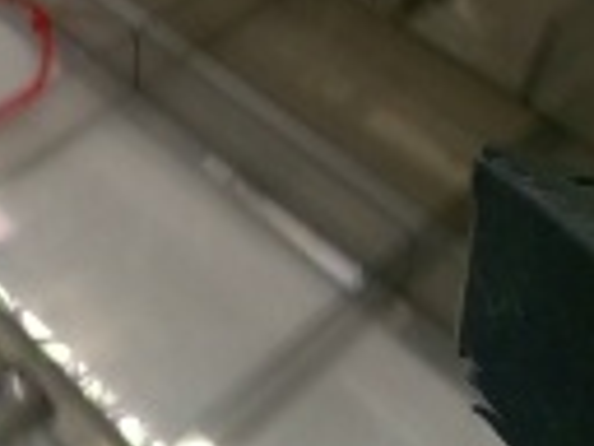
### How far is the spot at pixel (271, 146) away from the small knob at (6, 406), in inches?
Approx. 3.4 in.

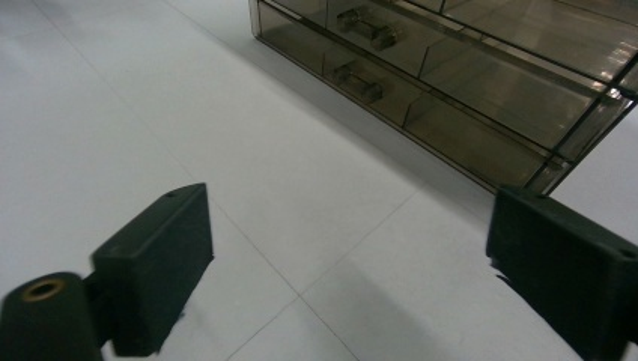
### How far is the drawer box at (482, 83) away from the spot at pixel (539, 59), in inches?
Approx. 1.0 in.

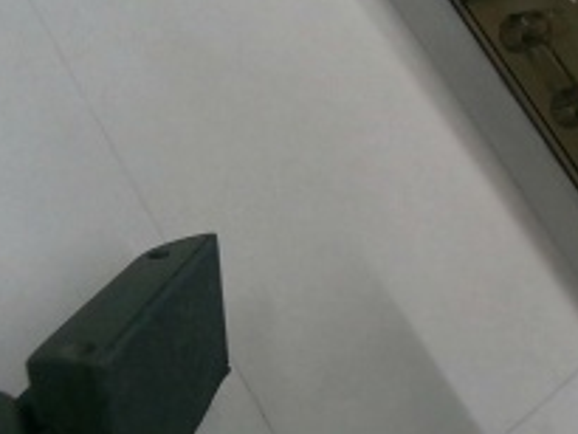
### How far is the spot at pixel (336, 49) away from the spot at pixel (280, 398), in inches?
Approx. 3.5 in.

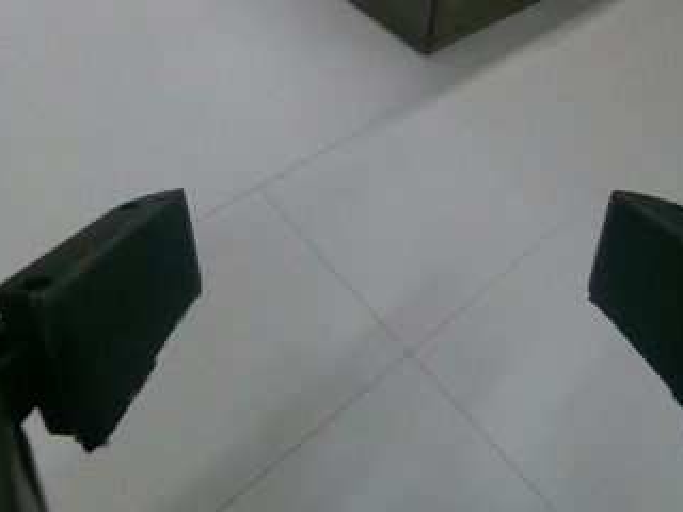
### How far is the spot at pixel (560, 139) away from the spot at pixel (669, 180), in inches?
Approx. 2.0 in.

